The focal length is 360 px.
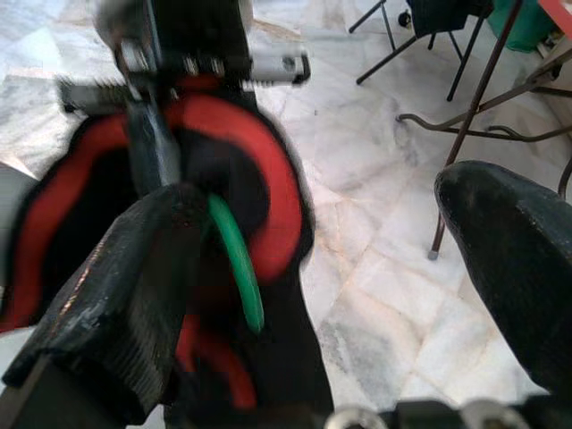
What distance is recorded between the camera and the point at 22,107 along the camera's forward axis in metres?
1.109

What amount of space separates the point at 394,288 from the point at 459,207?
92.8cm

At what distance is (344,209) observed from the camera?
106.9 centimetres

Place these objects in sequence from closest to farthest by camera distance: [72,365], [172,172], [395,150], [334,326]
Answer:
[72,365]
[172,172]
[334,326]
[395,150]

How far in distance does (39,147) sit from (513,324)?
1264 millimetres

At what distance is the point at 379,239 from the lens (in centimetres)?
103.4

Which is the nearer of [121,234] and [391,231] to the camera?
[121,234]

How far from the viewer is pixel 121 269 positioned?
0.200 feet

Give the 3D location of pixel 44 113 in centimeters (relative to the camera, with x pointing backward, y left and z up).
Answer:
(-111.1, 76.4, 30.6)

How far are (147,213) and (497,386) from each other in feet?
3.466

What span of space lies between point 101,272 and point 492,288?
3.10 inches

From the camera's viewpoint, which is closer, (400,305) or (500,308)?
(500,308)

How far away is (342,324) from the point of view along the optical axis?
88.6 centimetres

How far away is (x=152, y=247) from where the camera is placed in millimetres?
67

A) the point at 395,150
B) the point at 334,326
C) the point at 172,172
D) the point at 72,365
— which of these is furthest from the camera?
the point at 395,150

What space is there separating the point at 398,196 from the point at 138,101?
3.556 ft

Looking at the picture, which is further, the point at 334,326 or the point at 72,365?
the point at 334,326

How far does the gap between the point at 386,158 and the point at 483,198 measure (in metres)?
1.190

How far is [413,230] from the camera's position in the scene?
1.072 meters

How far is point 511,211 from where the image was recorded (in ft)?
0.232

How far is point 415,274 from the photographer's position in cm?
99.0

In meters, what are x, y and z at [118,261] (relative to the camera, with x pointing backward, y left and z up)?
(-0.062, 0.029, -0.009)

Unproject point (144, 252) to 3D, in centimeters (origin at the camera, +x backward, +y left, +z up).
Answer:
(-6.5, 2.6, -0.8)
